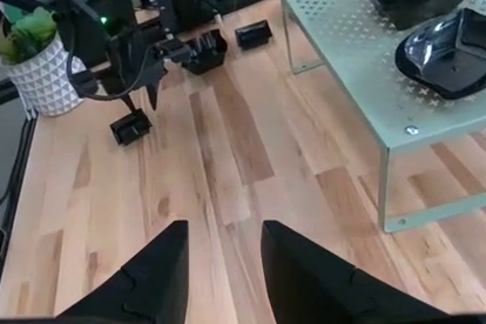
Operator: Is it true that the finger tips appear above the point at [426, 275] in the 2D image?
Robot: Yes.
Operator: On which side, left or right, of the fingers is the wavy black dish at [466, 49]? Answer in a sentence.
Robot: With respect to the fingers, the wavy black dish at [466, 49] is located on the right.
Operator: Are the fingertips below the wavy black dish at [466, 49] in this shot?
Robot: Yes.
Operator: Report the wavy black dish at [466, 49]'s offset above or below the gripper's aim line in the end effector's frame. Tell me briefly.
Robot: Shift 1.6 in up.
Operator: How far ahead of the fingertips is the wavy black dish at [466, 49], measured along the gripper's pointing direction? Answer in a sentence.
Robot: Along the gripper's pointing direction, the wavy black dish at [466, 49] lies ahead of the fingertips by 8.3 in.
